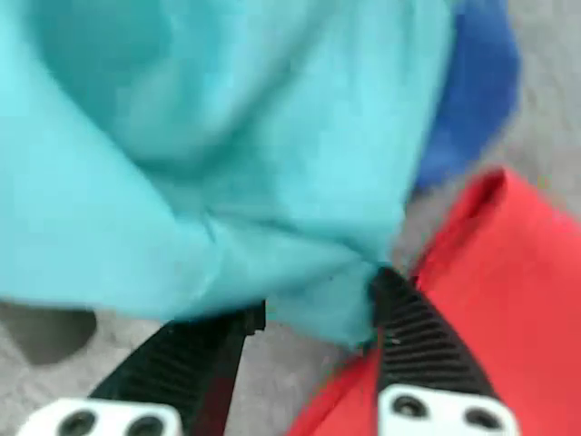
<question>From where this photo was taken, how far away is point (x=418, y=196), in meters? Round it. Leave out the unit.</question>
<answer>0.13</answer>
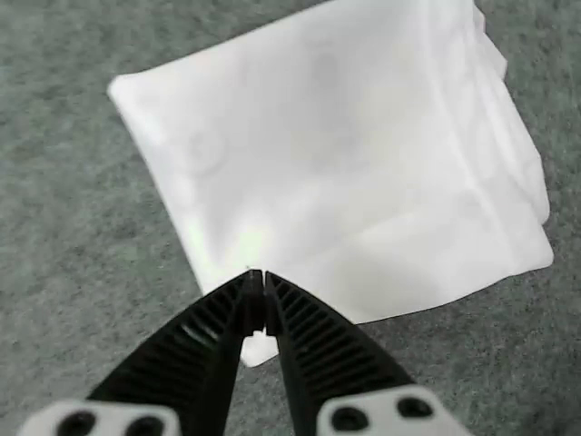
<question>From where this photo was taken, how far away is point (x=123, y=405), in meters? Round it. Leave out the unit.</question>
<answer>0.08</answer>
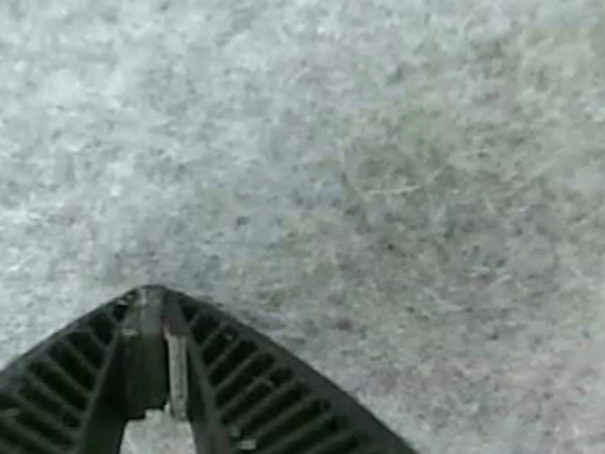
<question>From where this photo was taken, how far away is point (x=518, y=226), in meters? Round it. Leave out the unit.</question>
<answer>0.12</answer>
